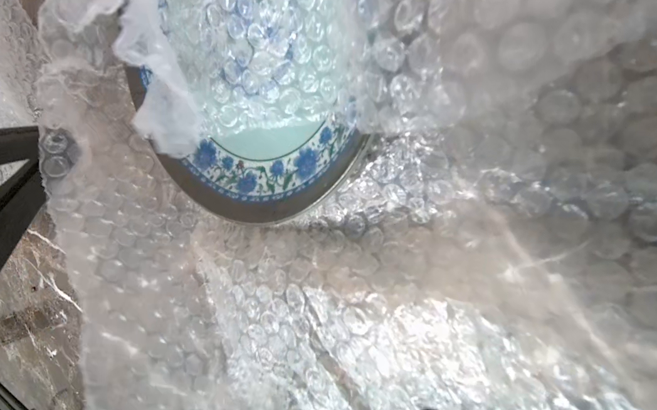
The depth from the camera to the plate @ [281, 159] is 180 millimetres.
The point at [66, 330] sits 378 millimetres from the camera.
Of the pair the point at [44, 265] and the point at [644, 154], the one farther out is the point at [44, 265].
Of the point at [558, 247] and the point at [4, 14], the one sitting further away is the point at [4, 14].
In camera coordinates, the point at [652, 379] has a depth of 120 millimetres.
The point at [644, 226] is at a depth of 114 millimetres.
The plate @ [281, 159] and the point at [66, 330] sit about 318 millimetres from each other.
